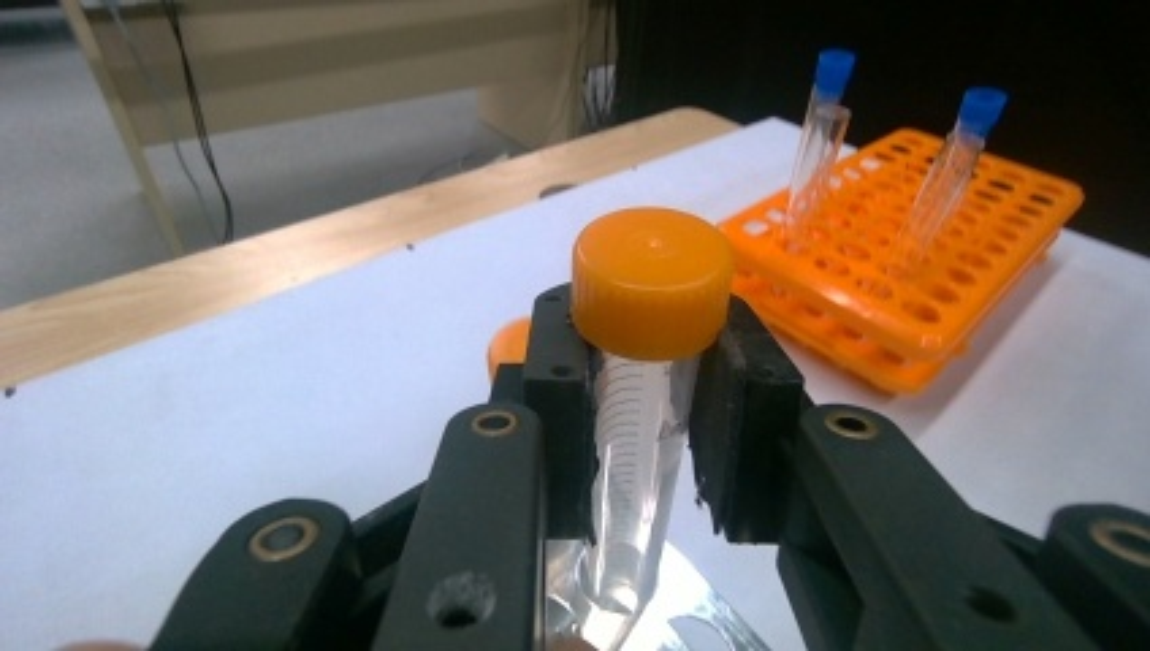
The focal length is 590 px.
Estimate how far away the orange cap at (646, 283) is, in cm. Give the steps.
True span ~ 2.3 cm
Edge pixels: (573, 283), (730, 283)
Span in the image = 730 - 573 = 157 px
Distance from the camera = focal length * true span / span in the image = 590 * 2.3 / 157 = 8.6 cm
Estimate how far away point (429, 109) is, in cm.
215.7
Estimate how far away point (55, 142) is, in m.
1.944
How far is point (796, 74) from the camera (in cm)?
118.8
